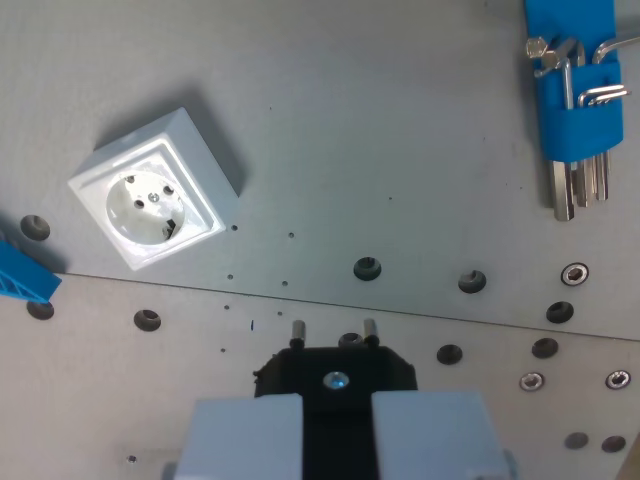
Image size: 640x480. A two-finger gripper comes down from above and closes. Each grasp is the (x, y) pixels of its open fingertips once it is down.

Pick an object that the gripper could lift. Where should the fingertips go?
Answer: [[133, 115], [233, 227]]

